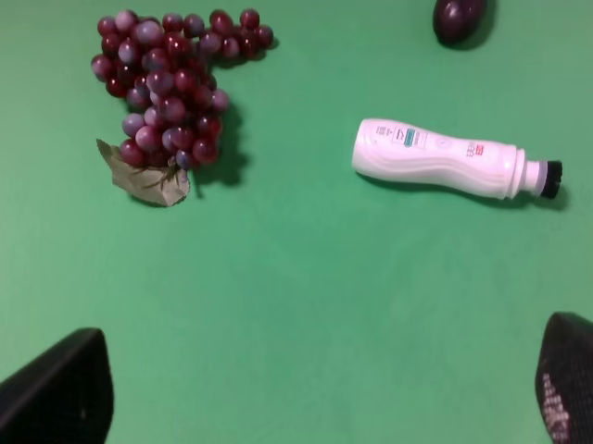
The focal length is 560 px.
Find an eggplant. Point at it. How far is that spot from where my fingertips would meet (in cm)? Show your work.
Where the fingertips would meet: pixel (316, 362), depth ≈ 12.4 cm
Eggplant: pixel (459, 17), depth ≈ 42.5 cm
Ahead = object depth - fingertip depth = 42.5 - 12.4 = 30.1 cm
Right of the fingertips ≈ 11.5 cm
Down from the fingertips ≈ -18.7 cm
Distance = √(ahead² + right² + down²) = √(30.1² + 11.5² + (-18.7)²) = 37.3 cm
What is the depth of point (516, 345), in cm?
11.0
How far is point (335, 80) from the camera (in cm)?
43.1
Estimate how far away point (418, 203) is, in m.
0.384
